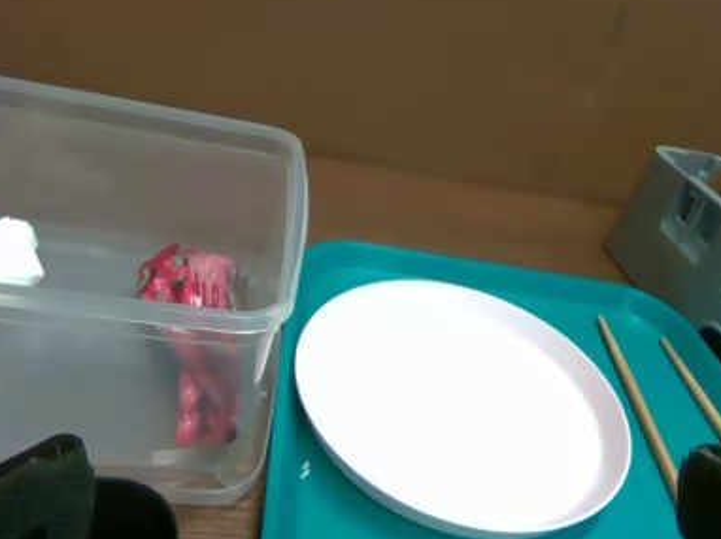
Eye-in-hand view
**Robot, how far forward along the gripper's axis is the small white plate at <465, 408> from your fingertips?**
about 19.9 cm

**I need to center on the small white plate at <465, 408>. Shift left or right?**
right

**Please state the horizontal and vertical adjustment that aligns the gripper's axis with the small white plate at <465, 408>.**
right 4.3 cm, then down 15.7 cm

